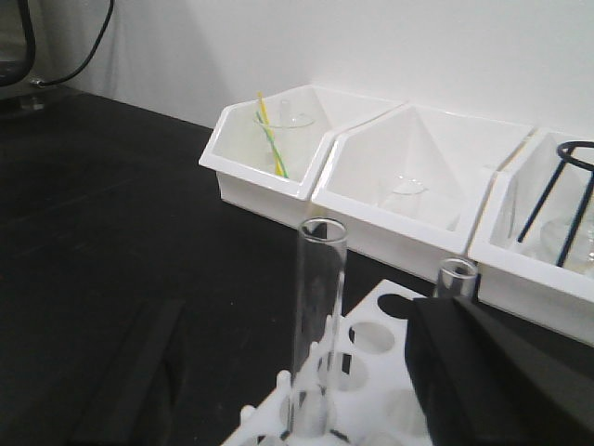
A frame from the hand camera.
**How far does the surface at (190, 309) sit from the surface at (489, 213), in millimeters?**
277 millimeters

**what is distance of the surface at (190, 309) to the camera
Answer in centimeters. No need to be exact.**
42 centimeters

